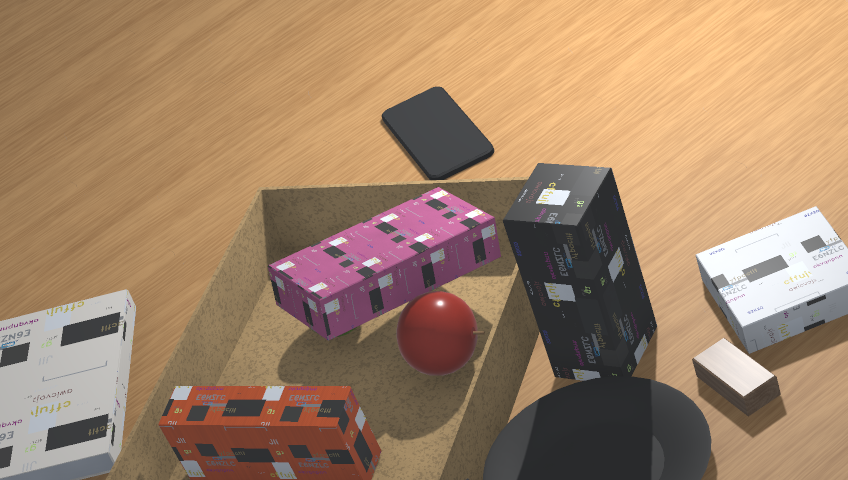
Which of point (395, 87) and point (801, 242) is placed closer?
point (801, 242)

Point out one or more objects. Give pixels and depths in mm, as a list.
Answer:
- phone (437,134): 2149 mm

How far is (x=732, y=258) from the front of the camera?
183.9 cm

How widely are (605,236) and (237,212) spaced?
537mm

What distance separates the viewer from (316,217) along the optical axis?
2045 mm

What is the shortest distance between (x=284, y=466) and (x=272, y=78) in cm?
65.7

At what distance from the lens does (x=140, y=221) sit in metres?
2.194

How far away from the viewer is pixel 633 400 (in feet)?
5.798

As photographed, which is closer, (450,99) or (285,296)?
(285,296)

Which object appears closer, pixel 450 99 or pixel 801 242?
pixel 801 242

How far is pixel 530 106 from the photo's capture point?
2.155m

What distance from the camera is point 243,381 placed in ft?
6.374

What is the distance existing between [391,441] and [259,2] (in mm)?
802

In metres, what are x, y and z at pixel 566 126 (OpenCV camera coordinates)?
(0.141, -0.112, 2.111)

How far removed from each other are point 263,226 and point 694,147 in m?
0.418

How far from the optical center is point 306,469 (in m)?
1.787

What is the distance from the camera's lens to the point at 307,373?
1.926 meters

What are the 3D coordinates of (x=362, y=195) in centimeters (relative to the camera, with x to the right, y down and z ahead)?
(-5.8, -4.2, 200.8)
